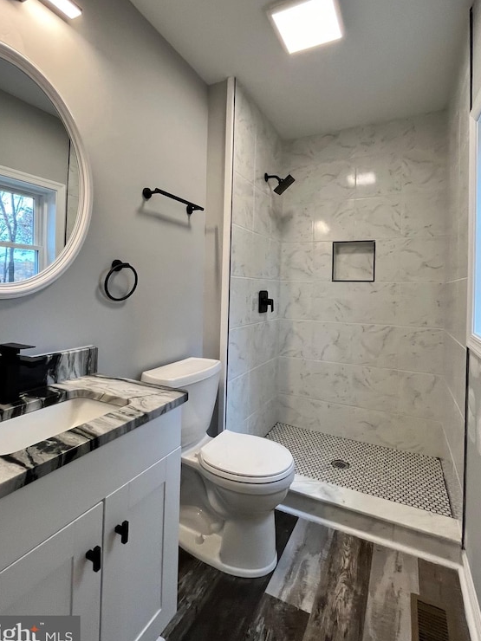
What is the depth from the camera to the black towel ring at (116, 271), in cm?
139.9
